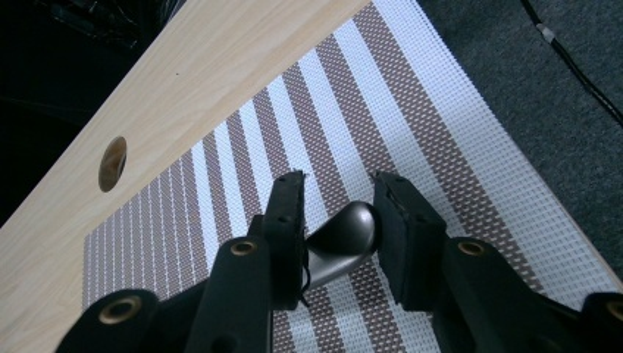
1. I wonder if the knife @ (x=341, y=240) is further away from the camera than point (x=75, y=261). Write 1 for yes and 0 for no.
0
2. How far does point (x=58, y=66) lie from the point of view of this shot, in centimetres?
About 133.4 centimetres
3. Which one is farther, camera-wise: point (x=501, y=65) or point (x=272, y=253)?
Point (x=501, y=65)
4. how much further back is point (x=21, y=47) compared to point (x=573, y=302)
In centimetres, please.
About 112.4 centimetres
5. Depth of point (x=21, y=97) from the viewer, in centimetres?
About 129.7 centimetres
